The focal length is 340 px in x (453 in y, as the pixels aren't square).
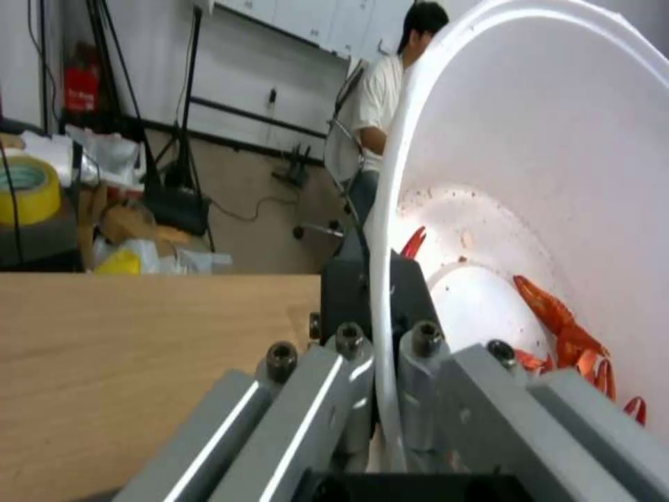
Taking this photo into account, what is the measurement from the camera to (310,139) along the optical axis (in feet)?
10.653

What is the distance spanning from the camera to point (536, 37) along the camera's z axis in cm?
16.8

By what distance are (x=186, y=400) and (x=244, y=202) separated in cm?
215.3

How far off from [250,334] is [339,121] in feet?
5.489

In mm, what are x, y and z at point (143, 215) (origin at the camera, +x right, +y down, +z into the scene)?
(-946, -139, 1680)

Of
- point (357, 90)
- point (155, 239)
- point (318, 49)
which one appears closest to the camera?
point (155, 239)

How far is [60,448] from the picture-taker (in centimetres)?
36.1

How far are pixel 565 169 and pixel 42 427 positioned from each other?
1.712 feet

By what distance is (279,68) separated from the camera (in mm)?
2811

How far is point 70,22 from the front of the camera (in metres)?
2.059

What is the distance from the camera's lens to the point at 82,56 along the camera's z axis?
2160 millimetres

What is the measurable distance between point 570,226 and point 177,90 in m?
2.834

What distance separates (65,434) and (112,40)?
98.66 inches

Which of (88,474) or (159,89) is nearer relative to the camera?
(88,474)

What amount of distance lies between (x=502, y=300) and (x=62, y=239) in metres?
0.850

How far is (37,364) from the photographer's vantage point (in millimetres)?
406

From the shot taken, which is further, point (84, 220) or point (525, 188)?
point (84, 220)

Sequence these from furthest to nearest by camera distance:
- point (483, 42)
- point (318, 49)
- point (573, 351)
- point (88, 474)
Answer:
point (318, 49)
point (88, 474)
point (573, 351)
point (483, 42)

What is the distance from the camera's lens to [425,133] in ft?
0.600

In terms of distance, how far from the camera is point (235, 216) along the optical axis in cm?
234.5

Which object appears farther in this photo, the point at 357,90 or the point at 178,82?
the point at 178,82

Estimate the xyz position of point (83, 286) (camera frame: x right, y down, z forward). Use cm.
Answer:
(-37.0, 3.8, 49.9)

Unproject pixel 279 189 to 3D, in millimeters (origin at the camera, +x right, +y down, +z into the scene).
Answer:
(-446, -395, 2841)
